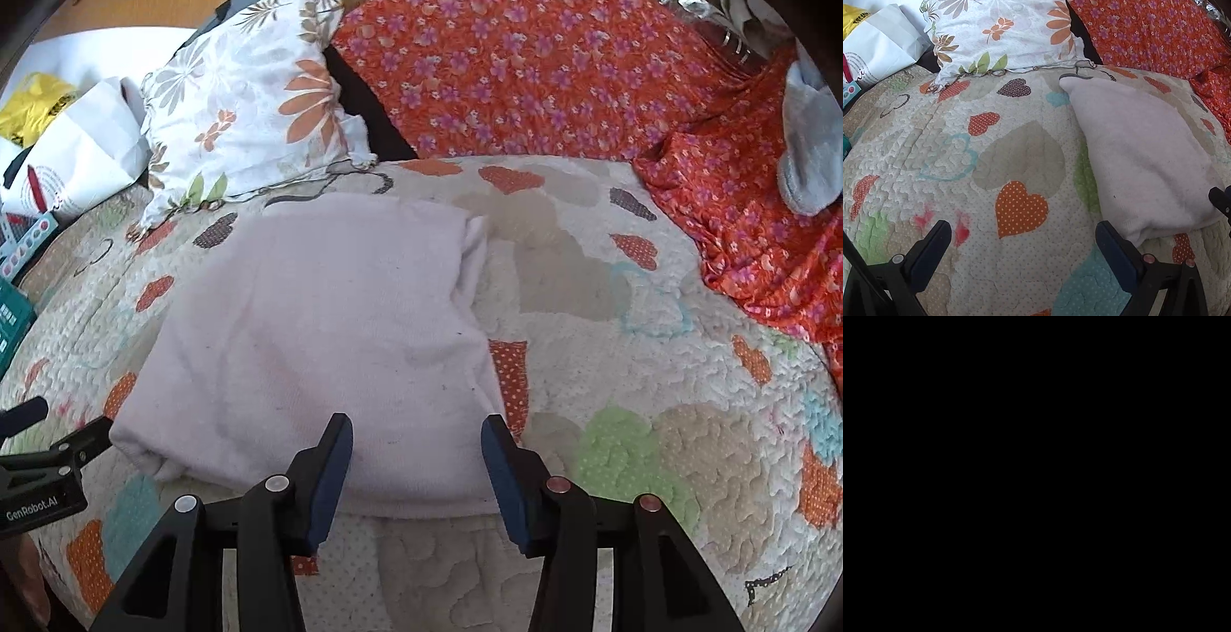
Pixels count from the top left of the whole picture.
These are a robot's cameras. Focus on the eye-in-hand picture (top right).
[request] I'd like the distance from the camera to the spot at (x=967, y=267). Round it.
[reply] The spot at (x=967, y=267) sits about 12 cm away.
[request] I need to know: is the spot at (x=931, y=199) nearer the camera than the white floral pillow seen at (x=1004, y=31) is?
[reply] yep
[request] Which is nearest the camera out of the spot at (x=904, y=63) and the spot at (x=1156, y=91)?
[reply] Pretty sure it's the spot at (x=1156, y=91).
